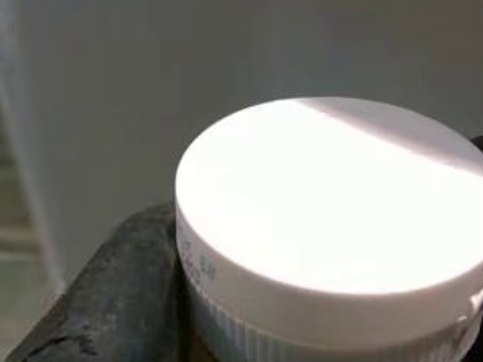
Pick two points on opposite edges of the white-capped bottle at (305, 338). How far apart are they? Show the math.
Real size ≈ 2.9 cm
Endpoints: (201, 338), (474, 338)
Apparent size = 474 - 201 = 273 px
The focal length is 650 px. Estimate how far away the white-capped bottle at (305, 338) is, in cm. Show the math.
Depth = focal length × real size / apparent size = 650 × 2.9 / 273 = 6.9 cm
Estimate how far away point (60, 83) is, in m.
0.146
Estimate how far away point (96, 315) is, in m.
0.063
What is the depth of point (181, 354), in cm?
7.3
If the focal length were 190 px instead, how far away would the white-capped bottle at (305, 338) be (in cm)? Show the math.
Depth = focal length × real size / apparent size = 190 × 2.9 / 273 = 2.0 cm
